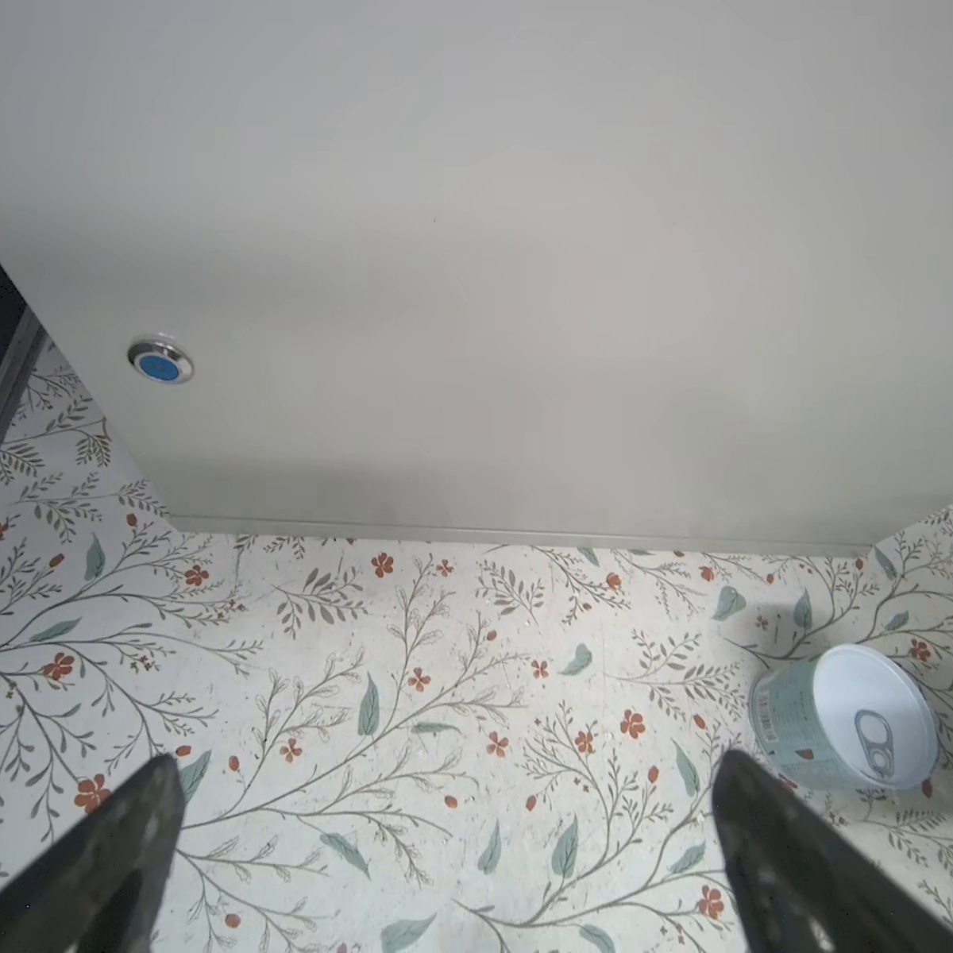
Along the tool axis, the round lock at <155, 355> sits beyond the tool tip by 16.9 cm.
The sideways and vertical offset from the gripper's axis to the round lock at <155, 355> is 12.3 cm left and 2.7 cm up.
